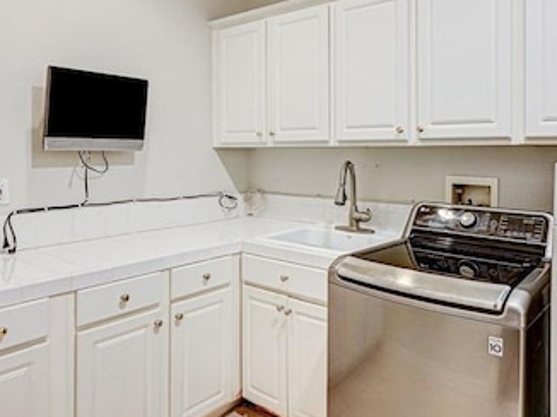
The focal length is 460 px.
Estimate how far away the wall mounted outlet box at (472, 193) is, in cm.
227.4
